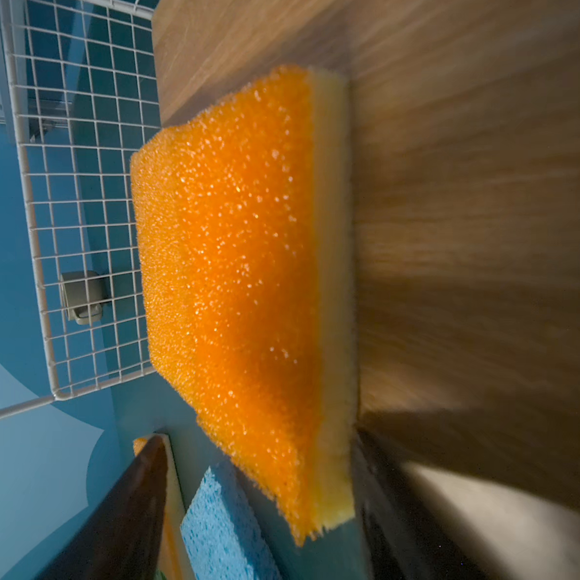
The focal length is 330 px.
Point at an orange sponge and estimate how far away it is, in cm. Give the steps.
Position in the image: (241, 180)
Edges: (238, 92), (250, 477)
Span in the image = √((250 - 238)² + (477 - 92)²) = 385 px
True span ≈ 11.4 cm
Distance from the camera = focal length × true span / span in the image = 330 × 11.4 / 385 = 9.8 cm
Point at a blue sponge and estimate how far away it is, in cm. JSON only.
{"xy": [228, 550], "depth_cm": 18.5}
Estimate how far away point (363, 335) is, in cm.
9.0
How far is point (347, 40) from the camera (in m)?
0.083
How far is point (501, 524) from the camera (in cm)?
6.7
